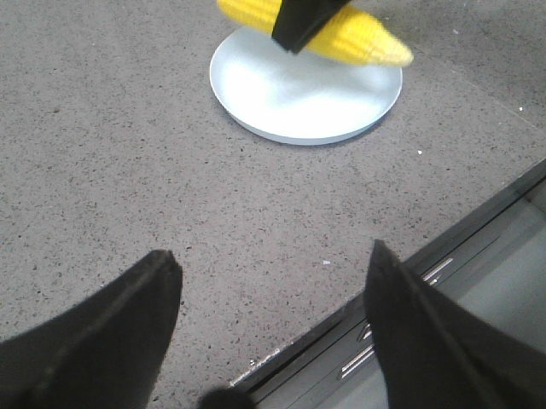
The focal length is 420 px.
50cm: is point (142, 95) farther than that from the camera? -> No.
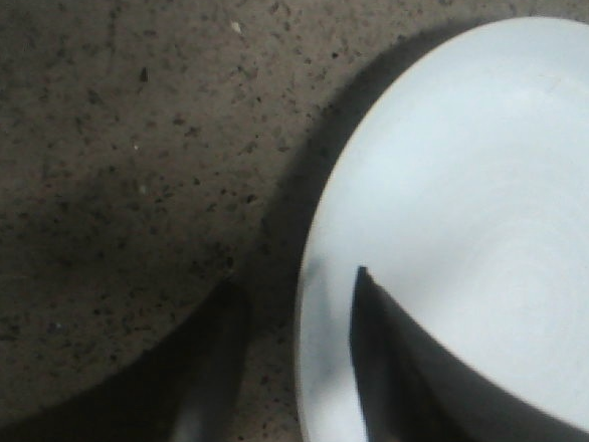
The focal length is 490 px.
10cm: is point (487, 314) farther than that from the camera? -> Yes.
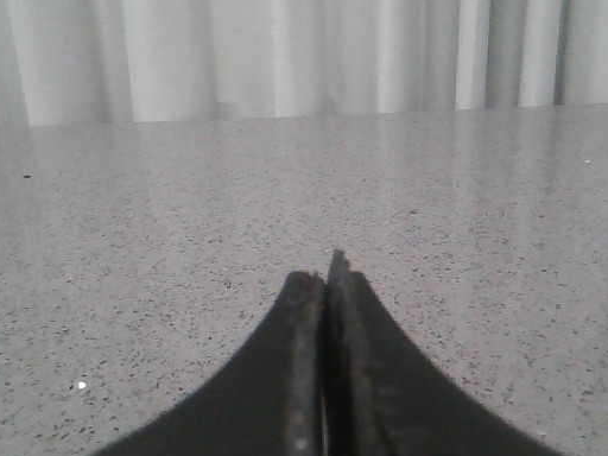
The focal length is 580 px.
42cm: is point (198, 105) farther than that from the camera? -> Yes.
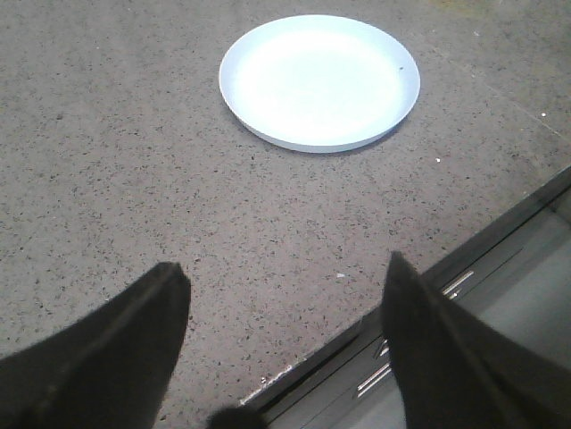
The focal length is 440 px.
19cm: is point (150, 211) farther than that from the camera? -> Yes.
